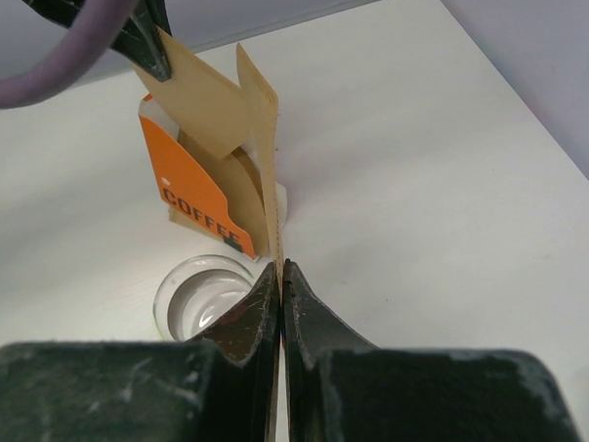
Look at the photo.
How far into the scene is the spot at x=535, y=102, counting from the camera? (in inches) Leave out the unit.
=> 19.1
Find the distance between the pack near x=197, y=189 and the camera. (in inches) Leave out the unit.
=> 13.7
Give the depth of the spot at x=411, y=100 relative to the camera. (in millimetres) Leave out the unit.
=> 492
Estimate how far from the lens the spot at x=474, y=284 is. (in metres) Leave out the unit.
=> 0.395
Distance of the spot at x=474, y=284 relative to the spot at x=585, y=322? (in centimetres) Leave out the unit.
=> 11.2
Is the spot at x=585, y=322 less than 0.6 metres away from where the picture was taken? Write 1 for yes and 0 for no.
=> 1
